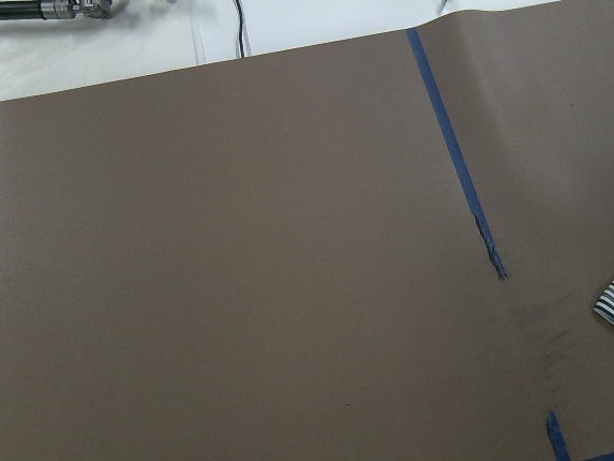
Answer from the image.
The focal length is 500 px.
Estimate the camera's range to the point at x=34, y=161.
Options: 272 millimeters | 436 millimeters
436 millimeters

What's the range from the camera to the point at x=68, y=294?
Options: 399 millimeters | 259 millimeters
399 millimeters

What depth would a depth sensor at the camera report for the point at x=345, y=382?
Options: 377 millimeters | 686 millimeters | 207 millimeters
377 millimeters

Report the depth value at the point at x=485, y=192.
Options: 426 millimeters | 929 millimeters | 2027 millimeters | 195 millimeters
426 millimeters

